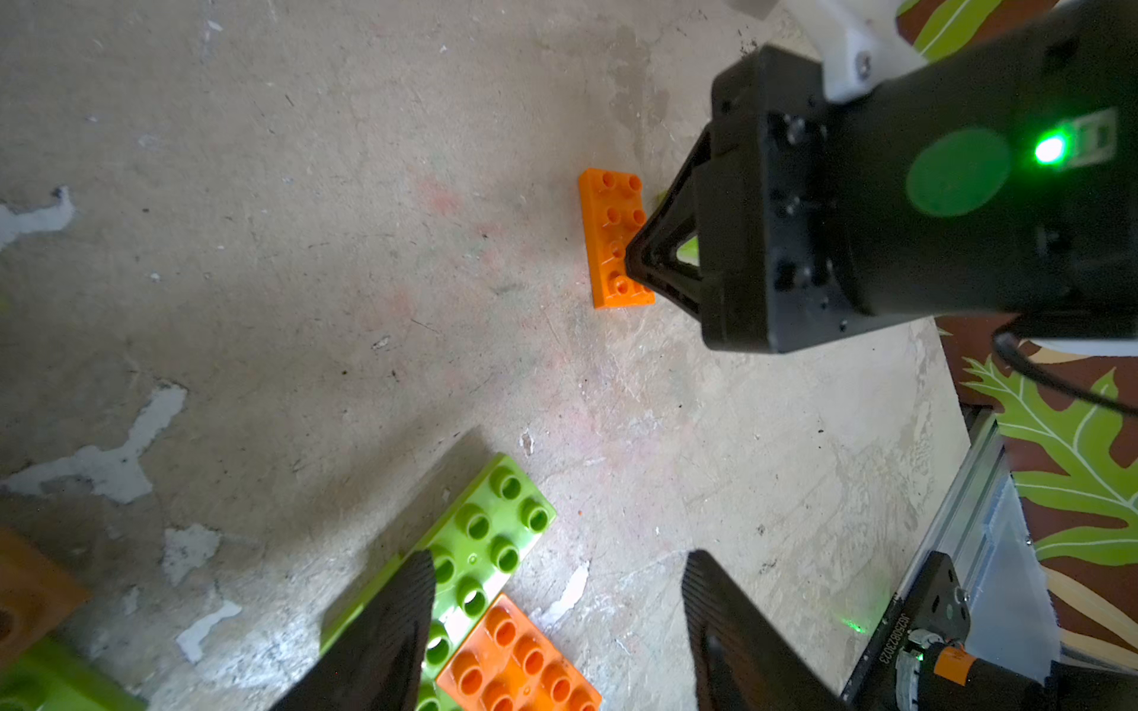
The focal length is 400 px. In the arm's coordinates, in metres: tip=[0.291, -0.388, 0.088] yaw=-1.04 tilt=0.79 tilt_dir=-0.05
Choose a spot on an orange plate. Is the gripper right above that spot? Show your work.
Orange plate: at (614, 215)
Spot straight below the gripper: (492, 524)
Error right in the picture ≈ 0.061 m
Error up in the picture ≈ 0.127 m
Picture right, in the arm's axes = (cos(yaw), sin(yaw)) = (cos(-1.04), sin(-1.04)) = (0.506, -0.862)
Picture up, in the arm's axes = (-sin(yaw), cos(yaw)) = (0.862, 0.506)
Move = error right × picture right + error up × picture up = 0.061 × (0.506, -0.862) + 0.127 × (0.862, 0.506) = (0.140, 0.012) m
Target = tip + move = (0.291, -0.388) + (0.140, 0.012) = (0.431, -0.376) m
Distance to move = √(0.140² + 0.012²) = 0.141 m
Lined up (within 0.02 m)? 0.141 ≥ 0.02, so no
